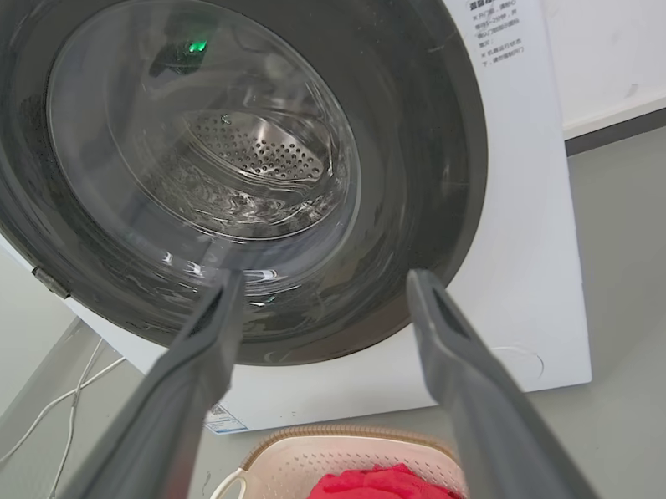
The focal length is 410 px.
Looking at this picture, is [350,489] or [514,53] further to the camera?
[350,489]

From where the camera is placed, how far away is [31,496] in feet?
2.945

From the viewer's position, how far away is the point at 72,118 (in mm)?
386

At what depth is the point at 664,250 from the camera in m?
0.681

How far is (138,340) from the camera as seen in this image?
1.904ft

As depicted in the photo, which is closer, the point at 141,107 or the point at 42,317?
the point at 141,107

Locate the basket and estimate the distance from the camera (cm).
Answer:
(281,472), 56.1 cm

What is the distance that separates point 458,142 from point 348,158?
0.361 feet

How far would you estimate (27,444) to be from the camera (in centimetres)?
106.5

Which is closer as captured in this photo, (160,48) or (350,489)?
(160,48)

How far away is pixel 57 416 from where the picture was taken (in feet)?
3.630

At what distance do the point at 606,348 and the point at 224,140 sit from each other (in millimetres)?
599

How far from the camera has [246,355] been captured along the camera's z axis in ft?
1.691

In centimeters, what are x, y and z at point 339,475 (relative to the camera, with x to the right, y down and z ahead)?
(0.8, 29.2, 52.5)

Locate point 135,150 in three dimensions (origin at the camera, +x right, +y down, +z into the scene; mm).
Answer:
(-209, -105, 431)

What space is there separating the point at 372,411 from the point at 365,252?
1.121 ft

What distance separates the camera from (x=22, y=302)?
120.6 centimetres

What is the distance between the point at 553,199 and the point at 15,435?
1.457 m
